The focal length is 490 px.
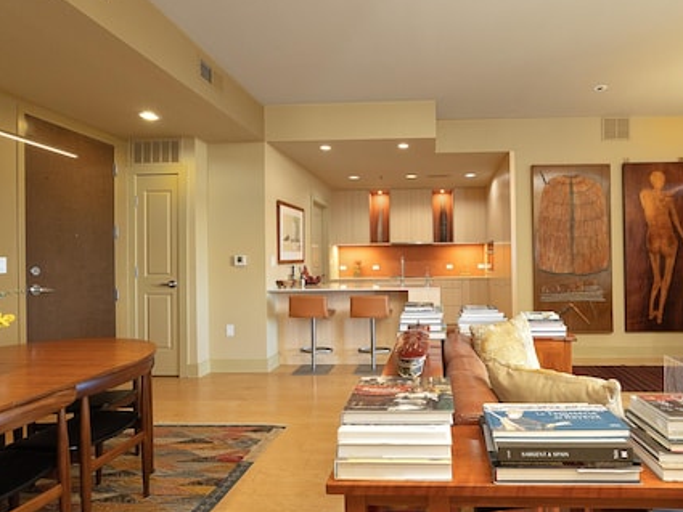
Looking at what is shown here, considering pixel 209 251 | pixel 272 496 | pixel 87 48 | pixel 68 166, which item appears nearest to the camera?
pixel 272 496

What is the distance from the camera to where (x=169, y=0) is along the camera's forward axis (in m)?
3.45

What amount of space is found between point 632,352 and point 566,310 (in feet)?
3.18

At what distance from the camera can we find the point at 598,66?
432cm

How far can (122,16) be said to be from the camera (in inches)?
125

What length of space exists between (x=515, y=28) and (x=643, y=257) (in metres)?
3.65

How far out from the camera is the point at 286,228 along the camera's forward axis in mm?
6485

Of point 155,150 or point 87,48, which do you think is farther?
point 155,150

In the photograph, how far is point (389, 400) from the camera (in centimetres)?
129

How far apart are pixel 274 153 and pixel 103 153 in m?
1.77

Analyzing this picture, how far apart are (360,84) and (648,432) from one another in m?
4.38

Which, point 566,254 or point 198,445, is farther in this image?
point 566,254

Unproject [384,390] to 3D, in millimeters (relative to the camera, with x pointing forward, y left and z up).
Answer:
(1392, -129, -383)

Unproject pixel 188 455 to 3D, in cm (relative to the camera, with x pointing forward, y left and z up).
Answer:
(339, 98, -131)

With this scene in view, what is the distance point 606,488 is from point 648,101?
18.4 feet

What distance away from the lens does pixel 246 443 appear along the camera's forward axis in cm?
354

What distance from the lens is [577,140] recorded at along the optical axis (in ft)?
19.5

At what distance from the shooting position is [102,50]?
3345 mm

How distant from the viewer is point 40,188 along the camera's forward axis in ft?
15.4

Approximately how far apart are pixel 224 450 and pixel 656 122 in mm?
6078

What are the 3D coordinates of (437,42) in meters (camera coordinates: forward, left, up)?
(3.93, -0.80, 1.73)

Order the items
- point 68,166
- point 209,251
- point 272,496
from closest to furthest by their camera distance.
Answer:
point 272,496 < point 68,166 < point 209,251

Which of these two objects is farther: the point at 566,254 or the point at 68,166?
the point at 566,254
